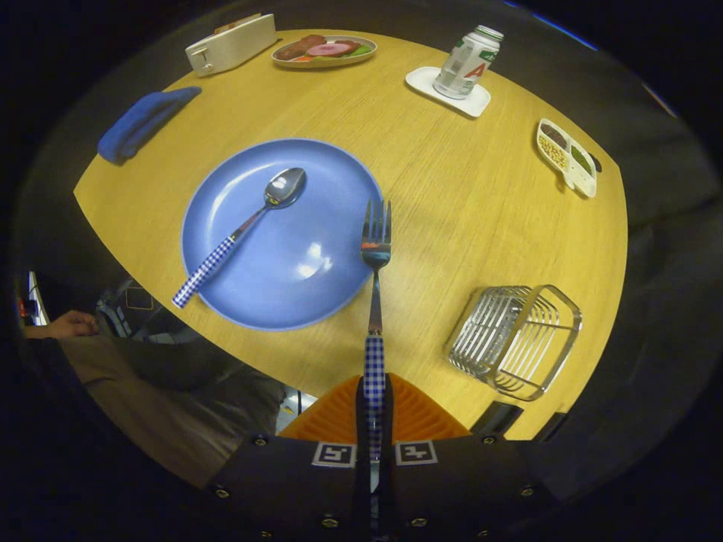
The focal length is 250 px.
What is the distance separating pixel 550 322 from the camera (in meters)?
0.24

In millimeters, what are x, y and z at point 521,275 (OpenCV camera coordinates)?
(192, 4, 253)

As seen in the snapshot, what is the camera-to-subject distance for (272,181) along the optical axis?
0.22 metres

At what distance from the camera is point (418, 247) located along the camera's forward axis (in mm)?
245

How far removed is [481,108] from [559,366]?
0.41m

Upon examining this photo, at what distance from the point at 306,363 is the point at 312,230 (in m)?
0.15

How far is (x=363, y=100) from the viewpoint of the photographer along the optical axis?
26.4cm

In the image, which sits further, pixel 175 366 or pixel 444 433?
pixel 175 366

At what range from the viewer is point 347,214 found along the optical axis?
0.763 ft

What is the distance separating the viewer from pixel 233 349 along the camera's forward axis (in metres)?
0.22

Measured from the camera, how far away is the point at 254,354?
220 mm

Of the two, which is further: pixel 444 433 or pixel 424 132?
pixel 424 132

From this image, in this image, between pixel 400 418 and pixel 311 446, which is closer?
pixel 311 446

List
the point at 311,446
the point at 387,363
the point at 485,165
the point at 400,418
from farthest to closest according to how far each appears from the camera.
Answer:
the point at 485,165, the point at 387,363, the point at 400,418, the point at 311,446

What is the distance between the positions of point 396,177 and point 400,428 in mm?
258

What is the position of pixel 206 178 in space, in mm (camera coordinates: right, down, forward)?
(-158, -109, 199)

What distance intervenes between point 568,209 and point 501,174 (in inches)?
5.55

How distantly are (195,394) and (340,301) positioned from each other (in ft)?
0.97

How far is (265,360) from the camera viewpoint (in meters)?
0.22

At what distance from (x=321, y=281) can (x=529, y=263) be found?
9.73 inches

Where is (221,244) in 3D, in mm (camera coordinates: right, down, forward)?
(-130, -30, 203)

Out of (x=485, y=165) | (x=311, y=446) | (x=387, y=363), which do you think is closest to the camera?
(x=311, y=446)

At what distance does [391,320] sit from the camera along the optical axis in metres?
0.23
